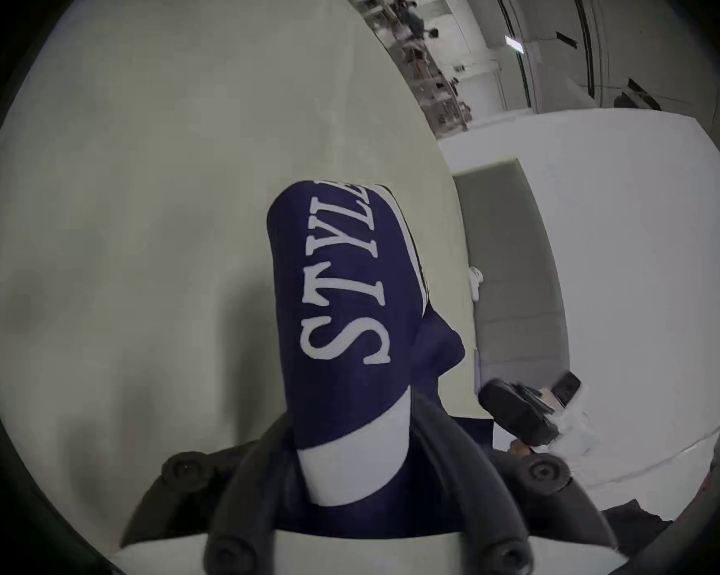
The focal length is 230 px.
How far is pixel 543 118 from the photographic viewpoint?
3.119 ft

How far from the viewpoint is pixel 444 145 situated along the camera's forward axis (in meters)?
1.340

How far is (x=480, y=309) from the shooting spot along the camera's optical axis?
2.868ft

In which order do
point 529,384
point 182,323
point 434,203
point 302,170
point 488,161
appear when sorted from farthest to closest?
point 488,161 > point 529,384 > point 434,203 > point 302,170 > point 182,323

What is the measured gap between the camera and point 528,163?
38.04 inches

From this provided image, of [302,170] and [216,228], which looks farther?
[302,170]

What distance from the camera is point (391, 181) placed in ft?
1.073

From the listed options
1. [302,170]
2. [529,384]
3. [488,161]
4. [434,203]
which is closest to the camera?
[302,170]

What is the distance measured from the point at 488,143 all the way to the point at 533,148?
0.300m

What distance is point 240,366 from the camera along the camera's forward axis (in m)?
0.109

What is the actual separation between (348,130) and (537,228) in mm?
980

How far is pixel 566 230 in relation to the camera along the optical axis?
77.3 cm

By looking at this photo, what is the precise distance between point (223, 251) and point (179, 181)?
0.045m

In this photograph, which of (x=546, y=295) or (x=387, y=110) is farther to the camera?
(x=546, y=295)

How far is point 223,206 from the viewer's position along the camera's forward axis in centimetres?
11.0

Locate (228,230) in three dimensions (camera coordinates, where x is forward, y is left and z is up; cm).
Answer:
(11.2, 7.2, 3.1)

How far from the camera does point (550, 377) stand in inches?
25.20

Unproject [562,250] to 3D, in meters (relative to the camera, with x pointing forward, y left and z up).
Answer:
(0.764, -0.897, 0.162)

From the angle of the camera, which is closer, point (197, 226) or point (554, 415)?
point (197, 226)

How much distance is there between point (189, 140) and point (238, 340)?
11.3cm

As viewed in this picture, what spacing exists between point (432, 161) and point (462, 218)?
1.296ft

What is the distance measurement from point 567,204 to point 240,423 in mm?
1368

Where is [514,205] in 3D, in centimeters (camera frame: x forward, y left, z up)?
(88.5, -71.7, 38.2)
